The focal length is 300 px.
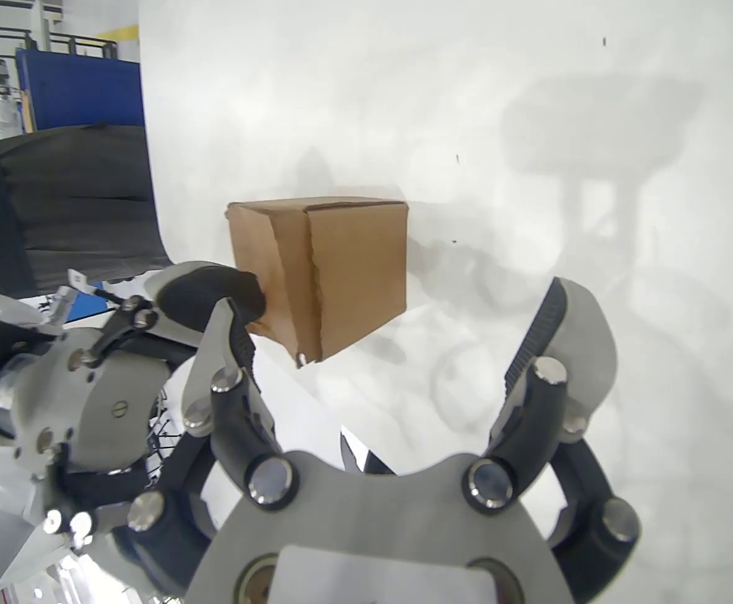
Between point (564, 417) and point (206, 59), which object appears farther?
point (206, 59)

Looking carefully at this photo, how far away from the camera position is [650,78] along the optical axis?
9.6 cm

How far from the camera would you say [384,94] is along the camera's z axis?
17.0cm

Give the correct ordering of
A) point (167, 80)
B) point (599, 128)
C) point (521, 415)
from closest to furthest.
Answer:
point (521, 415)
point (599, 128)
point (167, 80)

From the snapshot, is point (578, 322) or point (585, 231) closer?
point (578, 322)

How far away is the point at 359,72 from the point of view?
176 mm

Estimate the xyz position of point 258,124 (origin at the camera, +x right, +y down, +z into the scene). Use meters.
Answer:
(-0.096, -0.163, 0.257)

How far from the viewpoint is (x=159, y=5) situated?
31.8cm

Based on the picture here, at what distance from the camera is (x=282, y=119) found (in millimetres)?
235

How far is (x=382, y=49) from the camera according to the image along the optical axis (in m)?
0.162

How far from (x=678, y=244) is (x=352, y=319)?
5.89 inches

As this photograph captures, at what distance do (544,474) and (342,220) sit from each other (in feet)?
0.648

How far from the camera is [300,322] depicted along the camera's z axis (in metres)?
0.147

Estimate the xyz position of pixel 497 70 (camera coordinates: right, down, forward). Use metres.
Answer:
(0.064, -0.112, 0.129)

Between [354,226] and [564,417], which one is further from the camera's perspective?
[354,226]

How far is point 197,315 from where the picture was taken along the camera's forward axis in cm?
15.3

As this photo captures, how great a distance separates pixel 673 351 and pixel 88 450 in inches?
10.56

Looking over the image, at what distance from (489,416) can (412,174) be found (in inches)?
6.42

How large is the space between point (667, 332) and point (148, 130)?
644 millimetres

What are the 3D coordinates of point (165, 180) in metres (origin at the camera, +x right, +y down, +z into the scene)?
(-0.313, -0.190, 0.446)

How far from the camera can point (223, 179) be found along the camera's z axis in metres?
0.323

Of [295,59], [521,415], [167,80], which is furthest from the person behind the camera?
[167,80]

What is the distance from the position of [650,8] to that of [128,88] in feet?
3.997
